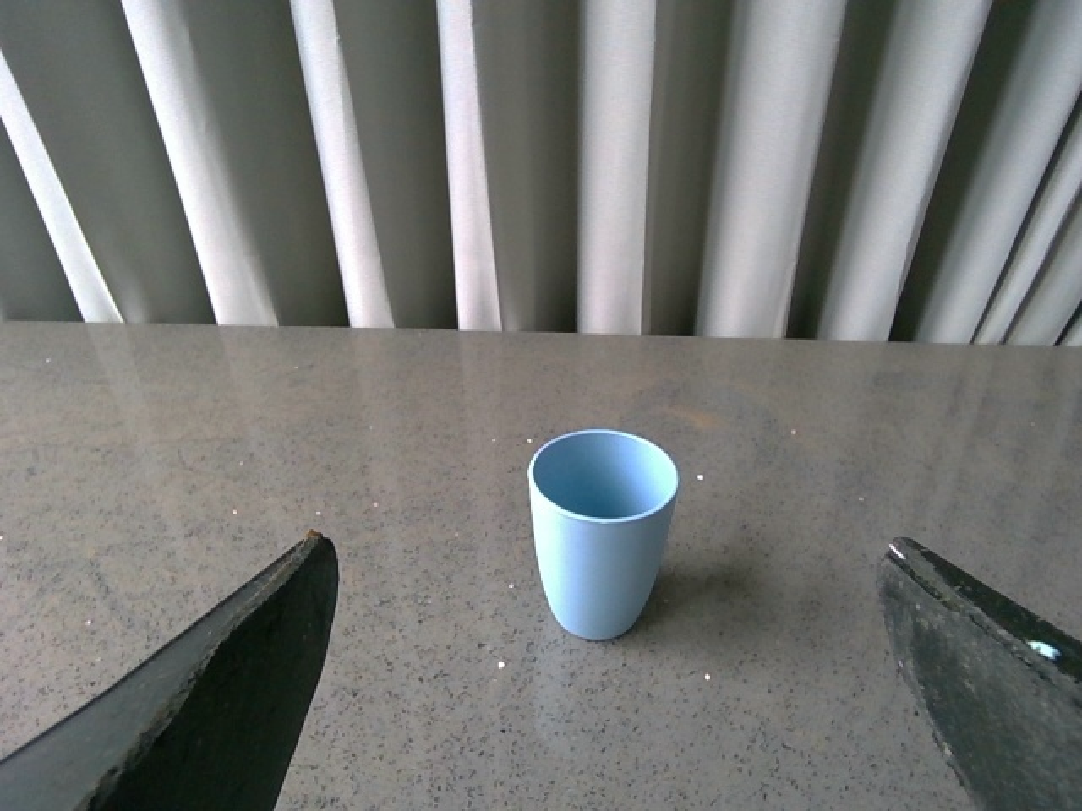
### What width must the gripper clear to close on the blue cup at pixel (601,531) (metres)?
Roughly 0.069 metres

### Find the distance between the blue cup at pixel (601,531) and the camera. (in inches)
Roughly 12.6 inches

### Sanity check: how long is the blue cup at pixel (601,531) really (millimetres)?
Roughly 119 millimetres

